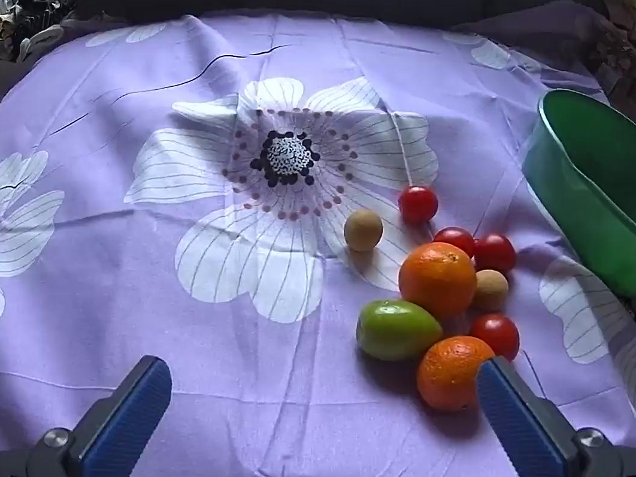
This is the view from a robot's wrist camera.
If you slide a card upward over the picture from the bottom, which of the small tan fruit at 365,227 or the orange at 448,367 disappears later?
the small tan fruit
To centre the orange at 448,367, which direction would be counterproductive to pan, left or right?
left
